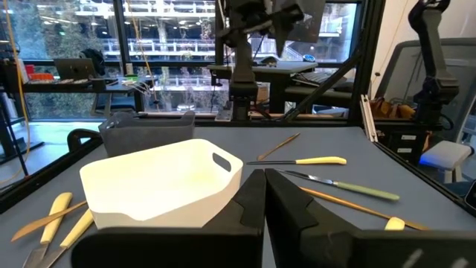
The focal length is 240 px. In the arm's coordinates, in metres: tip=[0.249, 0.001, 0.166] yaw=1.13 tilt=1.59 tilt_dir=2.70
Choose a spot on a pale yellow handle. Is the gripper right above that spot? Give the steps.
Pale yellow handle: pixel (60, 205)
Spot straight below the gripper: below the image
Error right in the image: about -0.278 m
Error up in the image: about 0.212 m
Image right, in the arm's axes = (cos(yaw), sin(yaw)) = (cos(1.13), sin(1.13)) = (0.427, 0.904)
Image up, in the arm's axes = (-sin(yaw), cos(yaw)) = (-0.904, 0.427)
Move = error right * image right + error up * image up = -0.278 * (0.427, 0.904) + 0.212 * (-0.904, 0.427) = (-0.310, -0.161) m
New position = tip + move = (0.249, 0.001) + (-0.310, -0.161) = (-0.061, -0.160) m
Length of the move = sqrt((-0.310)^2 + (-0.161)^2) = 0.349 m
Lined up (within 0.02 m)? 0.349 >= 0.02, so no
